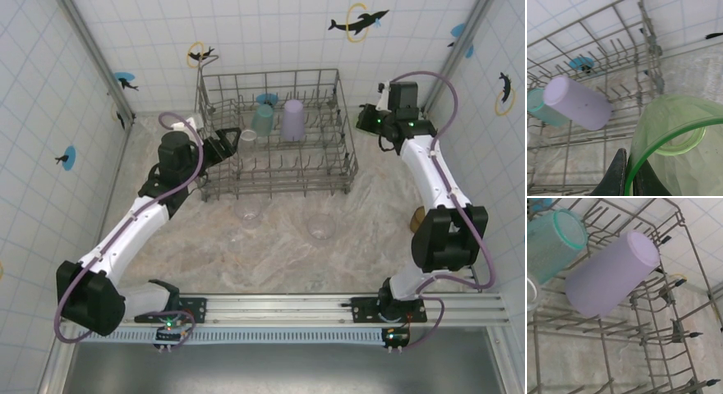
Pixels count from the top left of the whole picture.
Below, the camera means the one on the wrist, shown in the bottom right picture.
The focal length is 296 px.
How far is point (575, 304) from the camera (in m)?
0.426
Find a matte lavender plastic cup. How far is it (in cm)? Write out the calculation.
Location: (611, 283)
Edges: (573, 307), (650, 239)
Size in the image = sqrt((650 - 573)^2 + (307 - 239)^2) = 103 px
Actual size: about 14.7 cm
Distance = focal length * actual size / size in the image = 296 * 14.7 / 103 = 42.2 cm
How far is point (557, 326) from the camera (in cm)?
43.7
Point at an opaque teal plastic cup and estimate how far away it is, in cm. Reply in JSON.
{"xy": [543, 246], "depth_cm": 33.8}
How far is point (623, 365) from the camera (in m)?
0.500
